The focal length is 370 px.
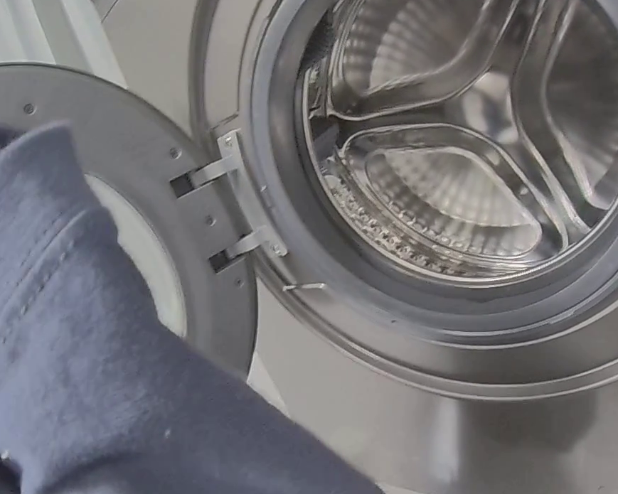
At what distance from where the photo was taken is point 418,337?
334 mm

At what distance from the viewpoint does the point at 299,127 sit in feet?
1.212

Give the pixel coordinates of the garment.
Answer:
[118, 404]

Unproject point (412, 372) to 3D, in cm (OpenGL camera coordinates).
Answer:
(10.6, -12.6, -35.3)

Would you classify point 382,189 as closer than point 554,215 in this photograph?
No

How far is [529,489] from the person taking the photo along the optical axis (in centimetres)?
32.2

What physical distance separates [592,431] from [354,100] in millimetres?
556

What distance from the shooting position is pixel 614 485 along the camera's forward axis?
0.836ft

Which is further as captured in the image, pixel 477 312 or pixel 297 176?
pixel 297 176

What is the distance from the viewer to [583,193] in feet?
1.445

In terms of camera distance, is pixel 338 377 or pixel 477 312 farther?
pixel 338 377

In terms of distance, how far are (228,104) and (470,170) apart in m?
0.360

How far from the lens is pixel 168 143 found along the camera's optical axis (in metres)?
0.320

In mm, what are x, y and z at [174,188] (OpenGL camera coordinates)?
(-121, 55, -331)

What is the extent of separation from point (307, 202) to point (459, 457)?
336 mm

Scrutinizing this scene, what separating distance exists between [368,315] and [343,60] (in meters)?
0.430

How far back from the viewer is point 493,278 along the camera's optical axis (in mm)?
340

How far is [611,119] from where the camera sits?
377 mm
